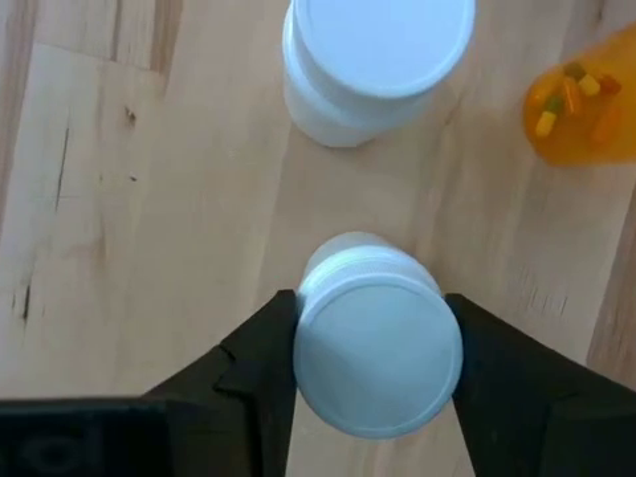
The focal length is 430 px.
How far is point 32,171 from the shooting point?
147 millimetres

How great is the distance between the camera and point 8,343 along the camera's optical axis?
151 millimetres

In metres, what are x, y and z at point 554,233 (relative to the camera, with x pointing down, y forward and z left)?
(-0.002, 0.161, -0.091)

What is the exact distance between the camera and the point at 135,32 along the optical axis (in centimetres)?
14.5

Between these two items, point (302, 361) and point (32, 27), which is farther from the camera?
point (32, 27)

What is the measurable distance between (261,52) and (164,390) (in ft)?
0.397

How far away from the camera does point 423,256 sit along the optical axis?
158 mm

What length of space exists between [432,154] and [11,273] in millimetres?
152

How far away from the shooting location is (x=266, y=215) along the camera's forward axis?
153 millimetres

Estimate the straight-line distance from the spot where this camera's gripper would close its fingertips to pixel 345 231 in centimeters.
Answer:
5.2

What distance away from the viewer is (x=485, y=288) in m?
0.161

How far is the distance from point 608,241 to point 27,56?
21.8cm

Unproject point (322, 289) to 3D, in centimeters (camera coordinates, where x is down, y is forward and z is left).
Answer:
(1.1, 9.0, -0.1)

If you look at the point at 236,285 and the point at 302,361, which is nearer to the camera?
the point at 302,361

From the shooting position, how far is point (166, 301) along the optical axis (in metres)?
0.154

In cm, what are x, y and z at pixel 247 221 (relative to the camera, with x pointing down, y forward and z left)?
(-0.6, 15.3, 2.5)

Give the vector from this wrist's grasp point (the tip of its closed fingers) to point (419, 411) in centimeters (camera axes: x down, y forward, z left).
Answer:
(1.6, -2.1, -0.6)

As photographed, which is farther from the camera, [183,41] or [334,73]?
[183,41]

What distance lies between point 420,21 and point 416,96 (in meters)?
0.014

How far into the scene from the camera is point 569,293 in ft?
0.536

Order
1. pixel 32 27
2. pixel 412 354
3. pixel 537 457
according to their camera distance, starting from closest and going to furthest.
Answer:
pixel 537 457
pixel 412 354
pixel 32 27

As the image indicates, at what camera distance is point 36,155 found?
146mm

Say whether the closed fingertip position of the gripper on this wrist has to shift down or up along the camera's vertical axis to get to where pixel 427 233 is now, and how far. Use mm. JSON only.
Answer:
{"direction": "up", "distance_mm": 22}

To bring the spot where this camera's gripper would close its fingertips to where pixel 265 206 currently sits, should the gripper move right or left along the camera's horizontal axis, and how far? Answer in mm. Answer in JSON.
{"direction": "left", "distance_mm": 34}

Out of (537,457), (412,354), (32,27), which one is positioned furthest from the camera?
(32,27)

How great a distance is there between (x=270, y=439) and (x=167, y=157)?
0.107 meters

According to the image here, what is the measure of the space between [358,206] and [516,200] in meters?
0.060
